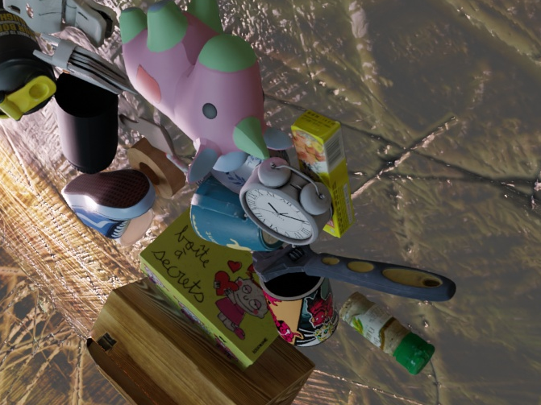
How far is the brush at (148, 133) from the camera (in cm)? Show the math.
Edges: (119, 114), (175, 152)
True span parallel to the image plane ~ 9.4 cm
Span in the image = sqrt((175 - 119)**2 + (152 - 114)**2) = 68 px
Focal length ~ 740 px
Depth = focal length * true span / span in the image = 740 * 9.4 / 68 = 102.3 cm
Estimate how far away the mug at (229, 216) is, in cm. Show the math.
Edges: (207, 177), (273, 250)
True span parallel to the image plane ~ 11.7 cm
Span in the image = sqrt((273 - 207)**2 + (250 - 177)**2) = 98 px
Depth = focal length * true span / span in the image = 740 * 11.7 / 98 = 88.3 cm
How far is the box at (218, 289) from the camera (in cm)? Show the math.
Edges: (162, 231), (277, 338)
True span parallel to the image plane ~ 22.5 cm
Span in the image = sqrt((277 - 162)**2 + (338 - 231)**2) = 157 px
Depth = focal length * true span / span in the image = 740 * 22.5 / 157 = 106.1 cm
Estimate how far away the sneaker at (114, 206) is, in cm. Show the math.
Edges: (61, 193), (156, 193)
True span parallel to the image plane ~ 14.3 cm
Span in the image = 156 - 61 = 95 px
Depth = focal length * true span / span in the image = 740 * 14.3 / 95 = 111.4 cm
